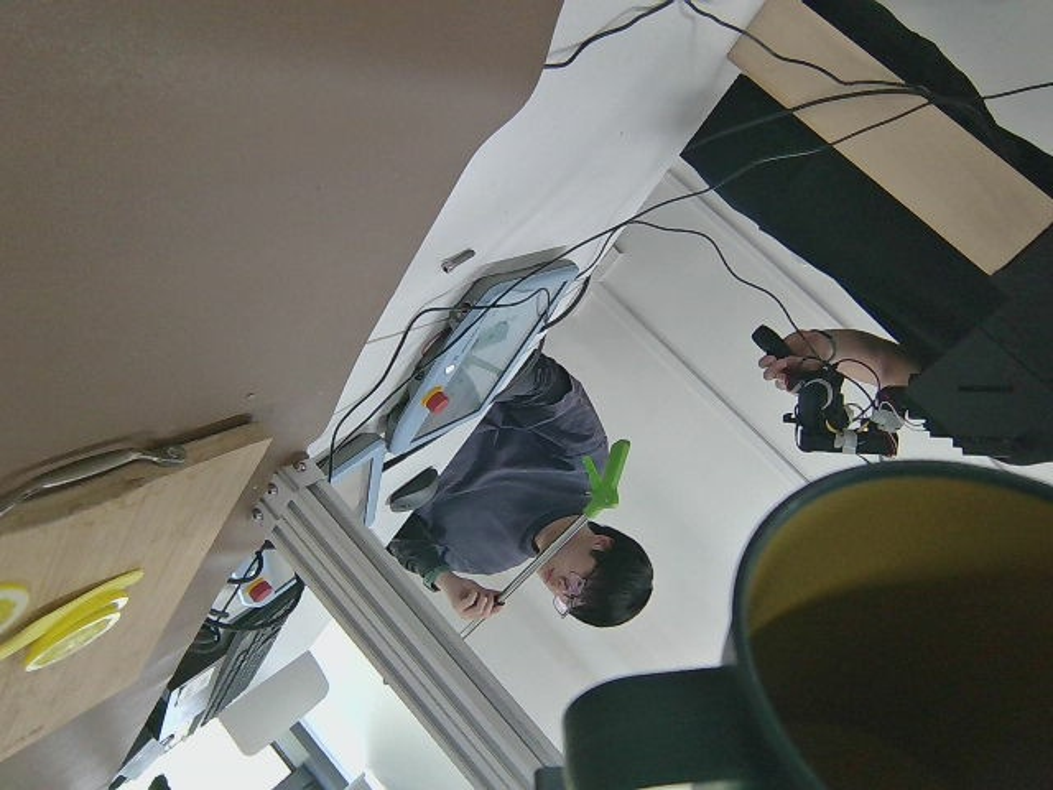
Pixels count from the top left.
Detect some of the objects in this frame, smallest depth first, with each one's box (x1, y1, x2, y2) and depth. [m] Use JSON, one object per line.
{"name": "yellow lemon slice", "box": [0, 583, 30, 634], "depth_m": 0.387}
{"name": "yellow lemon slice", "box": [0, 569, 143, 660], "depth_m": 0.428}
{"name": "yellow lemon slice", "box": [25, 604, 120, 672], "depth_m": 0.454}
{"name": "light wooden board", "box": [0, 425, 270, 759], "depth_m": 0.457}
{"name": "light wooden board", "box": [729, 0, 1053, 273], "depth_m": 0.823}

